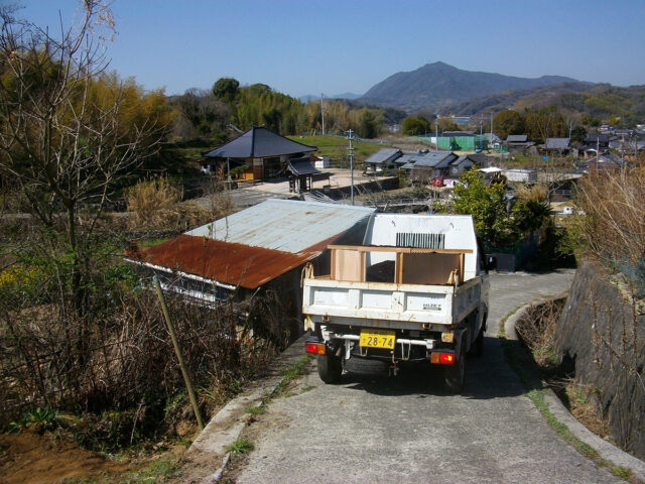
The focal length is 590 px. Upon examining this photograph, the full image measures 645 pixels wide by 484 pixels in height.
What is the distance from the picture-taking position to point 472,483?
16.5 feet

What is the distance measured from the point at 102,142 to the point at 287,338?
162 inches

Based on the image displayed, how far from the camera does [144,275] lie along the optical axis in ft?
28.7

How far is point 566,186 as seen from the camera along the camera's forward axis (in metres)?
42.8

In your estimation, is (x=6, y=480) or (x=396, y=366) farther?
(x=396, y=366)

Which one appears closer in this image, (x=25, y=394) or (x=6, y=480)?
(x=6, y=480)

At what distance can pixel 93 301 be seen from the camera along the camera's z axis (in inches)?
288

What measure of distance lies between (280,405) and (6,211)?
22.2 ft

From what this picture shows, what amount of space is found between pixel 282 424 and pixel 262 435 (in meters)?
0.35

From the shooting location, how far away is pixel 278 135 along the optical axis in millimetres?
48969

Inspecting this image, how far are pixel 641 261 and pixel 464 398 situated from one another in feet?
10.2

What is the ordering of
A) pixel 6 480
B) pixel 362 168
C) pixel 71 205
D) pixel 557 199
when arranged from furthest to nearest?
1. pixel 362 168
2. pixel 557 199
3. pixel 71 205
4. pixel 6 480

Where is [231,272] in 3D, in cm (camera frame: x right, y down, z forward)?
(-149, 50, 962)

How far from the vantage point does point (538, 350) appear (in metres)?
11.4

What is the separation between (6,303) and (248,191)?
3323 cm

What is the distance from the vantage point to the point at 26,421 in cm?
607

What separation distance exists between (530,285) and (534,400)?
11422 millimetres

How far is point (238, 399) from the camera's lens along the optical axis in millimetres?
6945

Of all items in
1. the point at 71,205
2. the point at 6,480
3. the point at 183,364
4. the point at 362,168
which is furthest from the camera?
the point at 362,168

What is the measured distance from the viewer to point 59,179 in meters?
8.23

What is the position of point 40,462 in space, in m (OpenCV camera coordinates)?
(-2.68, 2.10, 5.59)

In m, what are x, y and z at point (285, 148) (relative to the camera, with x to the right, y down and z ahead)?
(-2.90, -7.34, 46.19)

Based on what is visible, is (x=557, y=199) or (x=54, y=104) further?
(x=557, y=199)
